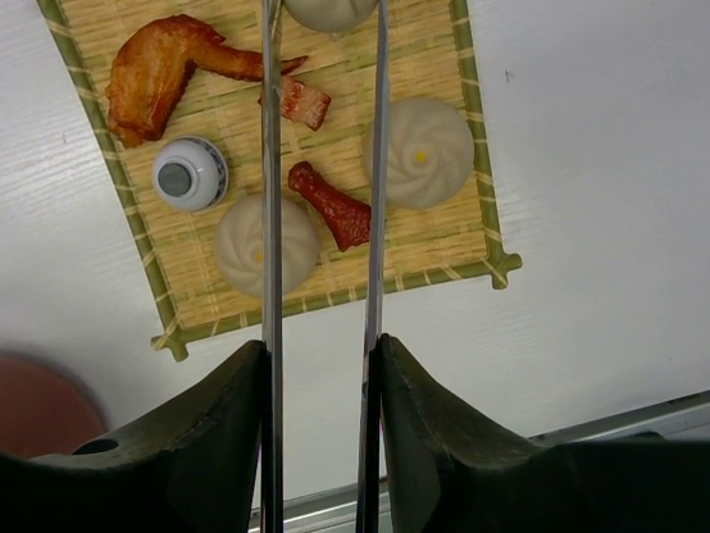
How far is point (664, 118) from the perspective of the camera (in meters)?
0.30

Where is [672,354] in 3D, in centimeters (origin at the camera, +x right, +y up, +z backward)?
(21.6, -6.0, -34.5)

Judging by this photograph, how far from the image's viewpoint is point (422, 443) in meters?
0.07

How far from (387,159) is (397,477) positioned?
188mm

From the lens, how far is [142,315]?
12.66 inches

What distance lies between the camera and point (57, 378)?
327 mm

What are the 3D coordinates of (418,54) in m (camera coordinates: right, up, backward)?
(0.034, 0.113, -0.274)

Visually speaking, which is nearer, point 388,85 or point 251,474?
point 251,474

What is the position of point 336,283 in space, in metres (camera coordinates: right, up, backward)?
(-0.012, -0.011, -0.311)

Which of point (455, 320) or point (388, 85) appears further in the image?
point (455, 320)

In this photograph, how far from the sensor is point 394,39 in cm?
27.2

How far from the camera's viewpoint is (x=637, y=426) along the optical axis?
14.12 inches

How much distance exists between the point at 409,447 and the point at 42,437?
31.2 cm

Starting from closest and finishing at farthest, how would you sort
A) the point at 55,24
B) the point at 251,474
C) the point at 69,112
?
1. the point at 251,474
2. the point at 55,24
3. the point at 69,112

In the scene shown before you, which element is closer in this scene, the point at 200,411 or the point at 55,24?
the point at 200,411

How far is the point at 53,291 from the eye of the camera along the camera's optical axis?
31.4 cm

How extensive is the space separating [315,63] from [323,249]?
10.3 cm

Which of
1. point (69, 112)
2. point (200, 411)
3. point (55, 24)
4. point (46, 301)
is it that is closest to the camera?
point (200, 411)

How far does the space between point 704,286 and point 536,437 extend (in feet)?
0.49

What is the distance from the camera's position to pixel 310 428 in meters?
0.35

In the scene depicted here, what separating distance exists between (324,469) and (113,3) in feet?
1.04

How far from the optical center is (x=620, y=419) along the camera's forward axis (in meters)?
0.36

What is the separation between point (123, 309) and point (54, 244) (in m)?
0.06
